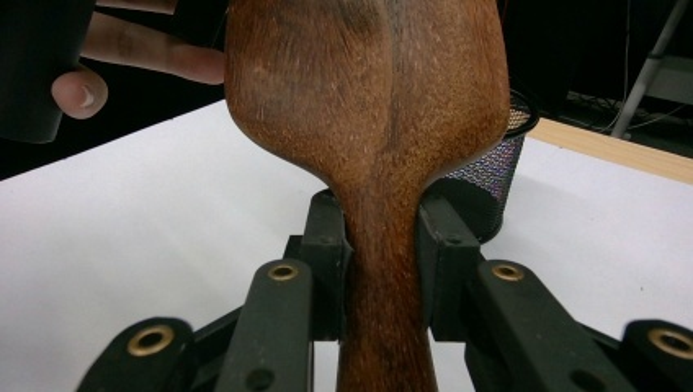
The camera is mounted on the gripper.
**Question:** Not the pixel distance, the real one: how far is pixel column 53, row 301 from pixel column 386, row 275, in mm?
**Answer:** 281mm

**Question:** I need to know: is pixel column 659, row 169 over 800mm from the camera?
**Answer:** no

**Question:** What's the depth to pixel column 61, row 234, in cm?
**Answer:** Around 30cm.

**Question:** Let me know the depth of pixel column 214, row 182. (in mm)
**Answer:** Maybe 351mm.

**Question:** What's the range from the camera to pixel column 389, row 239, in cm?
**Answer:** The depth is 8cm.

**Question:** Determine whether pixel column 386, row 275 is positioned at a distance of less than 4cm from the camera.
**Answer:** no

